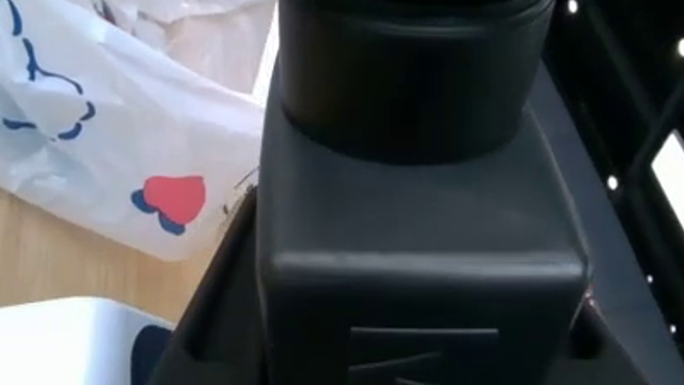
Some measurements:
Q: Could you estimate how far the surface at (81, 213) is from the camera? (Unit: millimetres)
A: About 193 mm.
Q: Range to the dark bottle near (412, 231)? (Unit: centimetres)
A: About 6.0 cm.
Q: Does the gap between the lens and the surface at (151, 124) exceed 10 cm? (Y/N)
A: Y.
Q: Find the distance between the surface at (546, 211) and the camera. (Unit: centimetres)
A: About 6.4 cm.
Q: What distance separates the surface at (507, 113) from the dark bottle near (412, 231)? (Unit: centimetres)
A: About 2.0 cm.
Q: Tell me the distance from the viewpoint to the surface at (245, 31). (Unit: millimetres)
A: About 393 mm.
